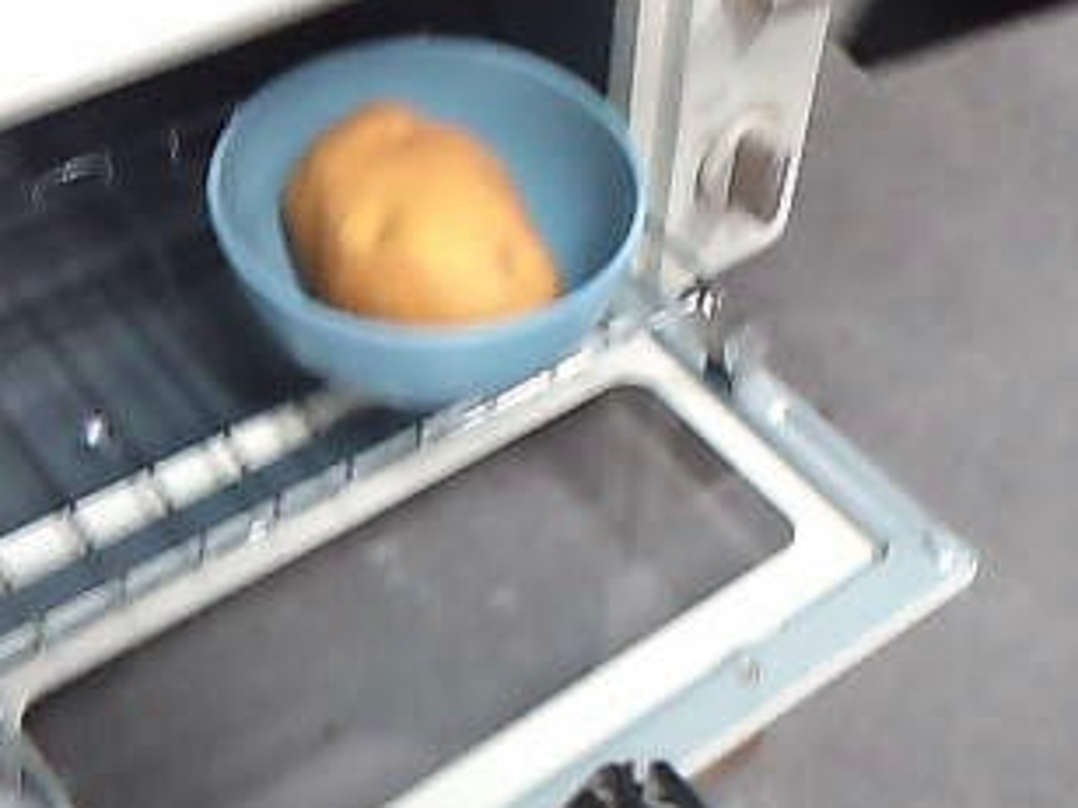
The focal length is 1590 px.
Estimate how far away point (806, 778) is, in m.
0.489
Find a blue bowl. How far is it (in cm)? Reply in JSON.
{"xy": [565, 145], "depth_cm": 47.3}
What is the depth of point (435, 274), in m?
0.430
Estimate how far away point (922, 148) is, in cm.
68.5
